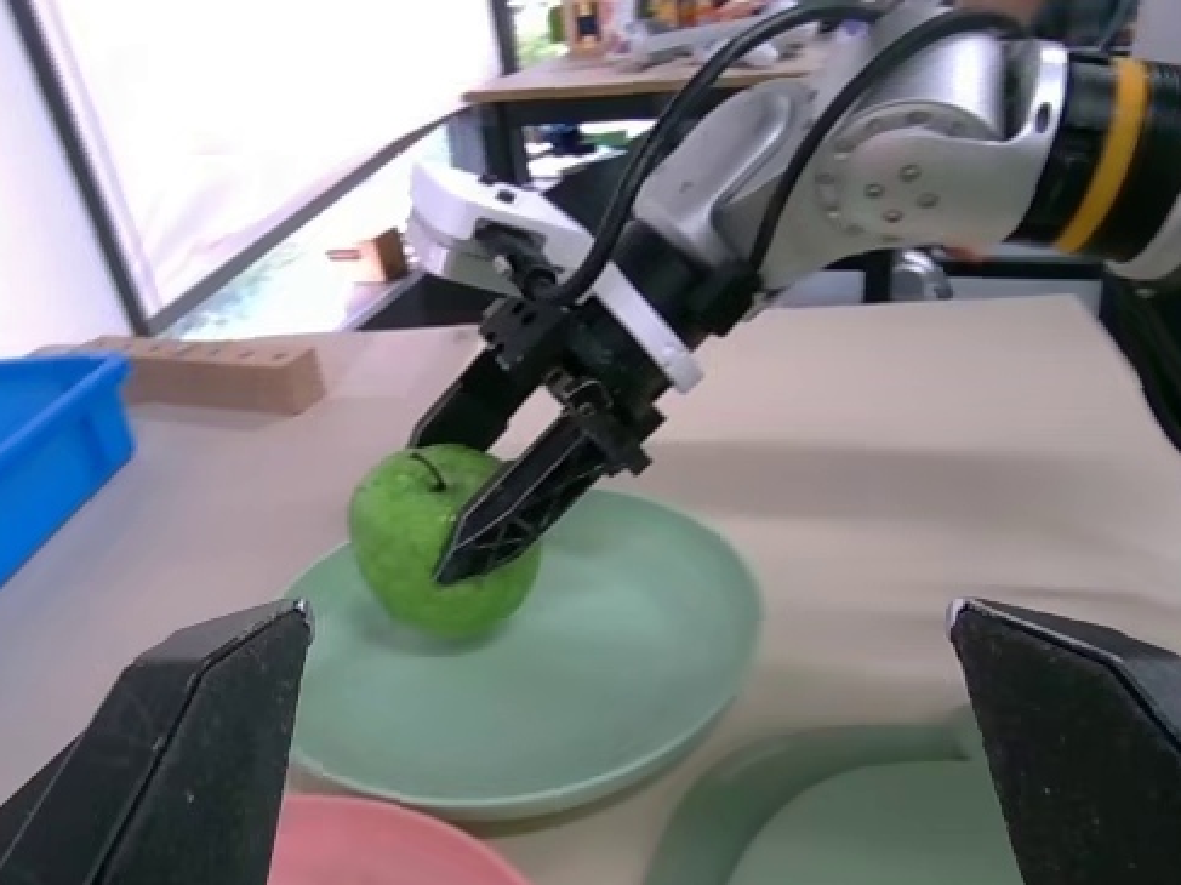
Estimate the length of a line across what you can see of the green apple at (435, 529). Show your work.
Real size ≈ 7.4 cm
Opposite edges: (400, 451), (481, 633)
Size in pixels = √((481 - 400)² + (633 - 451)²) = 199 px
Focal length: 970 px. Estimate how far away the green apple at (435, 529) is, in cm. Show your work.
Distance = focal length · real size / size in pixels = 970 · 7.4 / 199 = 36.1 cm
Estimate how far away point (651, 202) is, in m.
0.326
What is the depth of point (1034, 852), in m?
0.087
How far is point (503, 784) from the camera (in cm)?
31.1
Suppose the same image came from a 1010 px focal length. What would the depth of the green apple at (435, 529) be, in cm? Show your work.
Distance = focal length · real size / size in pixels = 1010 · 7.4 / 199 = 37.6 cm
